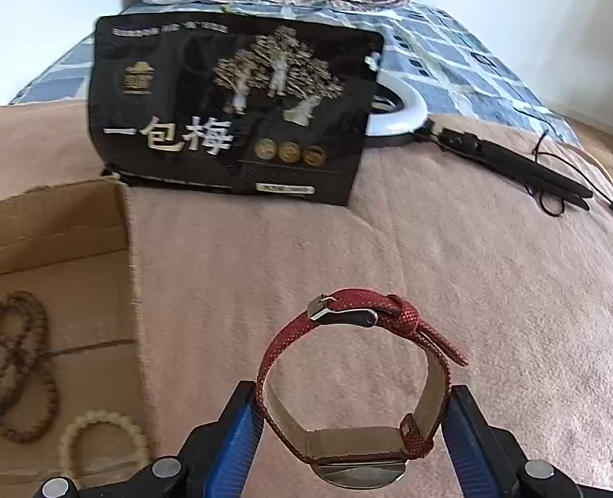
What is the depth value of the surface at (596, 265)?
~0.345m
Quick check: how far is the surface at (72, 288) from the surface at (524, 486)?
~0.282m
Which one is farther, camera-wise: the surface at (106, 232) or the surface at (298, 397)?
The surface at (106, 232)
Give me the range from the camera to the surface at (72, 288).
~0.246m
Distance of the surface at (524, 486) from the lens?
~0.061m
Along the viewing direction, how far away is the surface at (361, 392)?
~0.228m
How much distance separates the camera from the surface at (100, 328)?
~0.229m
